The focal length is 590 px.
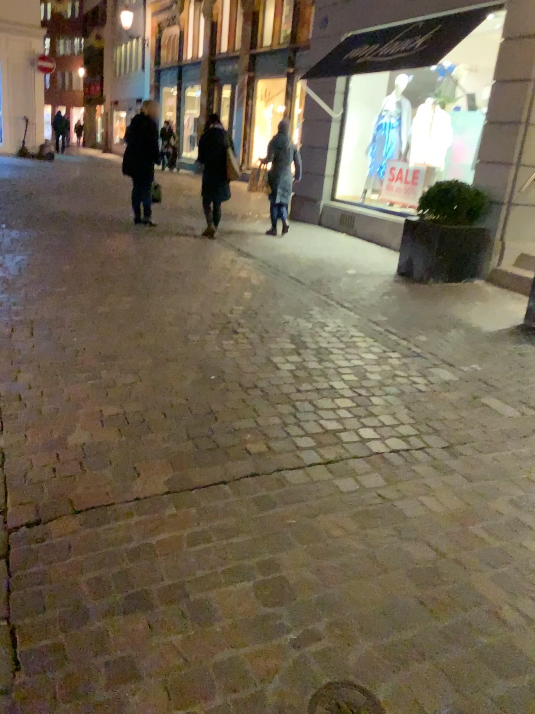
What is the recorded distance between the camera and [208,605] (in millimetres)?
1693

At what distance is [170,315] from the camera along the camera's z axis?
165 inches

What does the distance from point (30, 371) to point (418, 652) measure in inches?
93.8

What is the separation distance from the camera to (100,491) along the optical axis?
7.12 ft

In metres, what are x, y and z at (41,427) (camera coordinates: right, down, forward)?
(-0.98, 0.34, 2.59)

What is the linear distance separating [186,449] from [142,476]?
27cm

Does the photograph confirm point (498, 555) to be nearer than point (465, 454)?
Yes

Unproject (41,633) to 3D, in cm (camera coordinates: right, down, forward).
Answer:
(-60, 75, 157)

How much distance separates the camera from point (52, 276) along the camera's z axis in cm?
490

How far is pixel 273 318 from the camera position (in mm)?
4402

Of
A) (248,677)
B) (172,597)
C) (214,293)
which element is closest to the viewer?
(248,677)

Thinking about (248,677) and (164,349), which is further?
(164,349)

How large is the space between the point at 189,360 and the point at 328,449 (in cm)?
116

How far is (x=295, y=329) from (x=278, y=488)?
2057 mm

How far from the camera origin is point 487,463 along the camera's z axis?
8.69 ft

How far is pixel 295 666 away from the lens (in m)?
1.52

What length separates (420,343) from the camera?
170 inches

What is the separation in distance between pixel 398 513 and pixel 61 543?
3.88 ft

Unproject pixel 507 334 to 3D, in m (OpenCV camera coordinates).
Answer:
(1.93, -0.12, 4.74)

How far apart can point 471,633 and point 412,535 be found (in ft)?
1.40

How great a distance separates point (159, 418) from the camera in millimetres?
2725

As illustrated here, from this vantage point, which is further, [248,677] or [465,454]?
[465,454]

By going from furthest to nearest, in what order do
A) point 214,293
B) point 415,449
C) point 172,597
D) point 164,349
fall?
1. point 214,293
2. point 164,349
3. point 415,449
4. point 172,597
